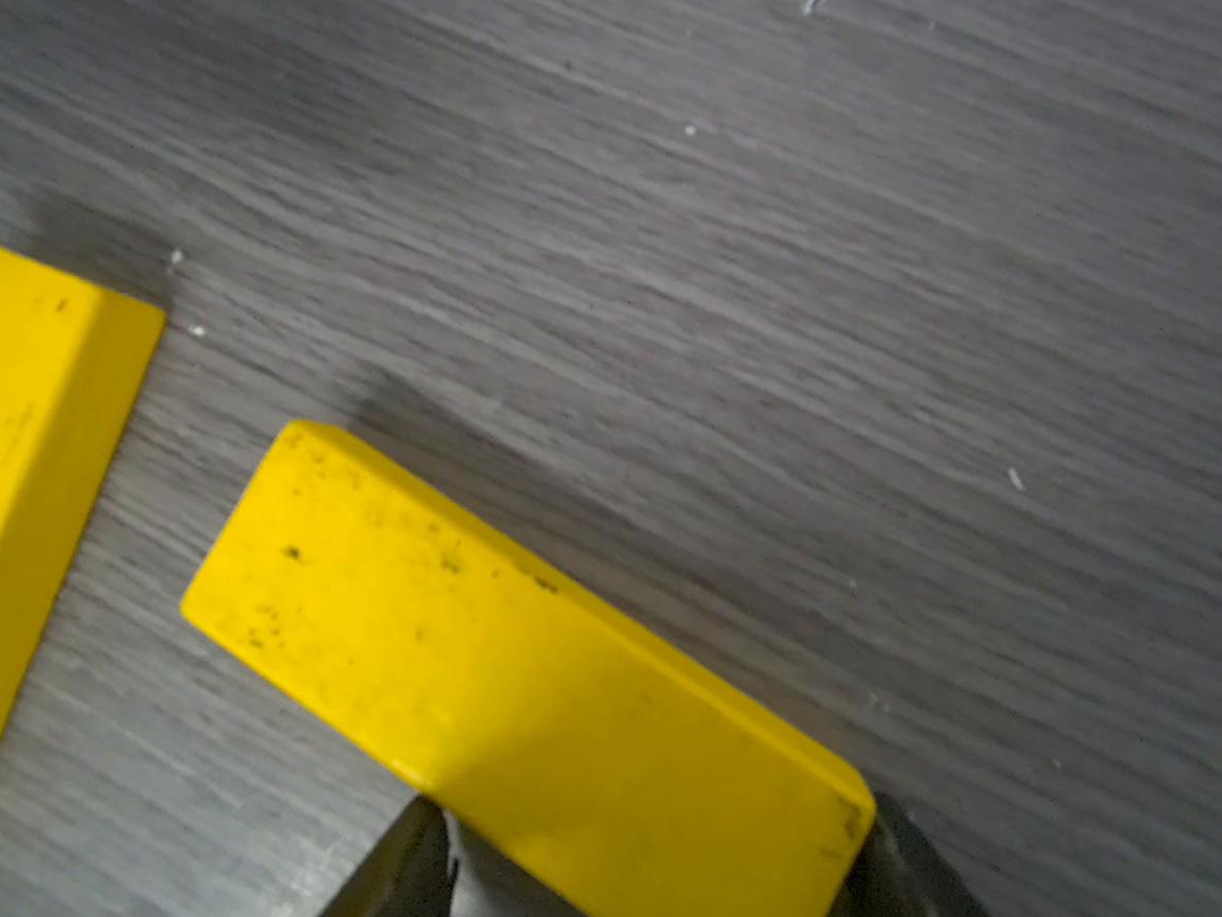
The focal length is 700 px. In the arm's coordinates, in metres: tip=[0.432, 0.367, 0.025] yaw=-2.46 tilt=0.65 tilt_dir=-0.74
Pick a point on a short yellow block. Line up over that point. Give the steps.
Short yellow block: at (520, 707)
Spot straight below the gripper: (671, 825)
Error right in the picture: about -0.018 m
Error up in the picture: about 0.016 m
Picture right, in the arm's axes = (cos(yaw), sin(yaw)) = (cos(-2.46), sin(-2.46)) = (-0.777, -0.630)
Picture up, in the arm's axes = (-sin(yaw), cos(yaw)) = (0.630, -0.777)
Move = error right * picture right + error up * picture up = -0.018 * (-0.777, -0.630) + 0.016 * (0.630, -0.777) = (0.024, -0.001) m
Goal = tip + move = (0.432, 0.367) + (0.024, -0.001) = (0.456, 0.366) m
Distance to move = sqrt(0.024^2 + (-0.001)^2) = 0.024 m
Lined up already (within 0.02 m)? 0.024 >= 0.02, so no
